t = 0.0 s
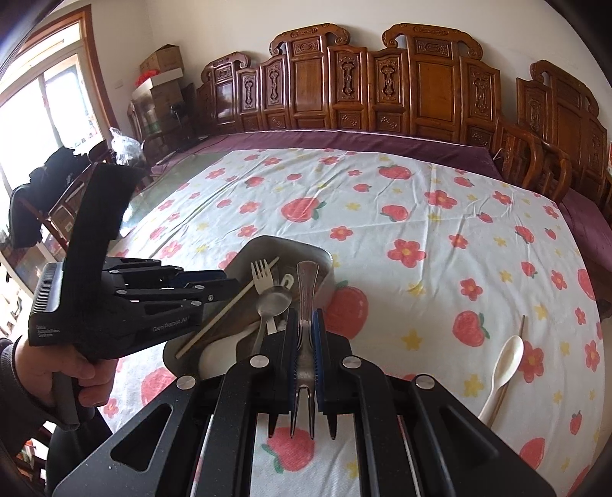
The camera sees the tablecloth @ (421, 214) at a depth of 14.7 inches.
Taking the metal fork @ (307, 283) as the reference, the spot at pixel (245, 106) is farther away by 47.7 inches.
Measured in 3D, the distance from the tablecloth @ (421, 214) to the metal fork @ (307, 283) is 12.8 inches.
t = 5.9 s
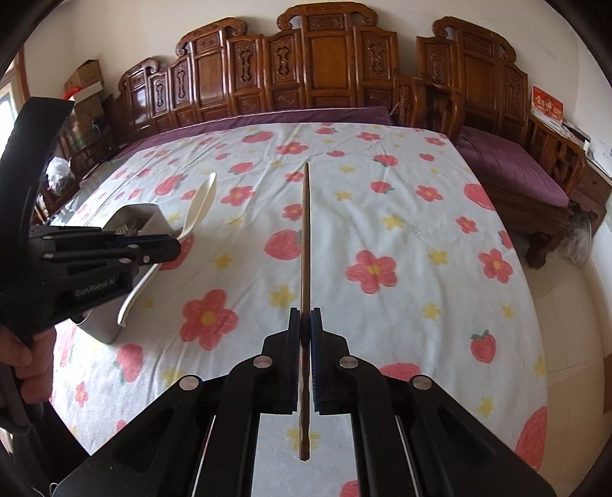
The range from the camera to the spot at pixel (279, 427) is 6.0 inches.
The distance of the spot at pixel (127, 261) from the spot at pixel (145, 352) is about 6.4 inches.
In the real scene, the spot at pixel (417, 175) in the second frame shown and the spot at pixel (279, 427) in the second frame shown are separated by 16.0 inches, point to point.
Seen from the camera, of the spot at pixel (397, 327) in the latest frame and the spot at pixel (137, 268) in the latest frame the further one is the spot at pixel (397, 327) in the latest frame.
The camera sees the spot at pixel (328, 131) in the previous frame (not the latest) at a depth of 44.0 inches.
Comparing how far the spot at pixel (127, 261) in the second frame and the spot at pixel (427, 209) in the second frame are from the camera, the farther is the spot at pixel (427, 209) in the second frame.
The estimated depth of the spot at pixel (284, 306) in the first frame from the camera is 11.0 inches.
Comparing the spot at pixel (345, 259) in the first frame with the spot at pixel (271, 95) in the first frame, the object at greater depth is the spot at pixel (271, 95) in the first frame.
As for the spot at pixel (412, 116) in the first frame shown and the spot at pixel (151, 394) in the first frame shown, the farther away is the spot at pixel (412, 116) in the first frame shown.
